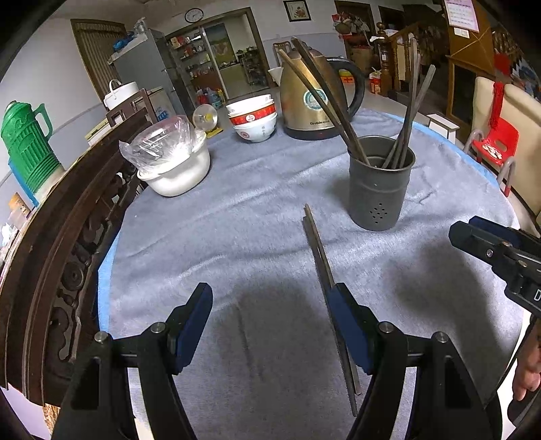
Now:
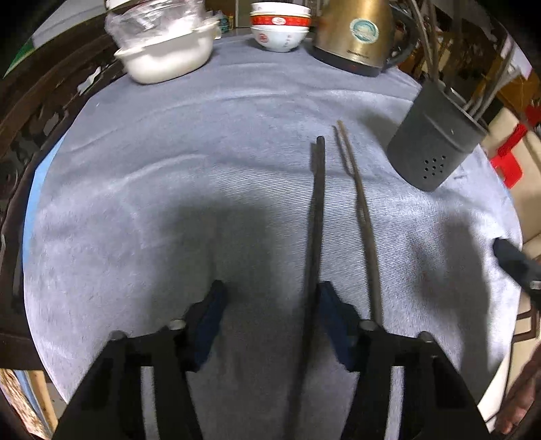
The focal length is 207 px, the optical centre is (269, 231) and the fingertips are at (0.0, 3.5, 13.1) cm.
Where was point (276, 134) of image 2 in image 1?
[268, 227]
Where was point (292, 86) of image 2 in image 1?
[275, 179]
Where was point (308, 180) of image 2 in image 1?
[290, 257]
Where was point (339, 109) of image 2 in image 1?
[311, 187]
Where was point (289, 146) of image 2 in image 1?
[277, 235]
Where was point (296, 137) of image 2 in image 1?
[280, 226]
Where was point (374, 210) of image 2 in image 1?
[337, 264]
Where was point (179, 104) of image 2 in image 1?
[201, 215]
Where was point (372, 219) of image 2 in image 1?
[336, 269]
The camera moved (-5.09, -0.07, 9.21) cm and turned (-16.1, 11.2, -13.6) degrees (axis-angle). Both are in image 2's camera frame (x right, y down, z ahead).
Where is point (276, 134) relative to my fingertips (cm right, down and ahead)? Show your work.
Same point in image 1: (268, 227)
Lens distortion: small
Without the rotation = (268, 227) rotated by (16.1, -11.2, 13.6) degrees = (234, 161)
Disparity in x = 234 − 276 = -42 px
Pixels from centre = 234 − 269 = -35 px
Depth = (focal length × move right − pixels from centre × move ahead) / disparity = (207 × (-5.09) − (-35) × 9.21) / (-42) = (-1053.63 − (-322.35)) / (-42) = -731.28 / (-42) = 17.4 cm
Right of the camera ≈ 0.7 cm
Down from the camera ≈ -8.9 cm
Offset = (right, down, depth) − fingertips = (0.7, -8.9, 17.4) − (0.0, 3.5, 13.1) = (0.7, -12.4, 4.3) cm
Between the fingers? no
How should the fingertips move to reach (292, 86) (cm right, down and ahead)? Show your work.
Same point in image 1: (275, 179)
Lens distortion: too large to triangulate
Estimated depth ≈ 21.1 cm
Right of the camera ≈ 2.9 cm
Down from the camera ≈ -18.1 cm
Offset = (right, down, depth) − fingertips = (2.9, -18.1, 21.1) − (0.0, 3.5, 13.1) = (2.9, -21.6, 8.0) cm
Between the fingers? no
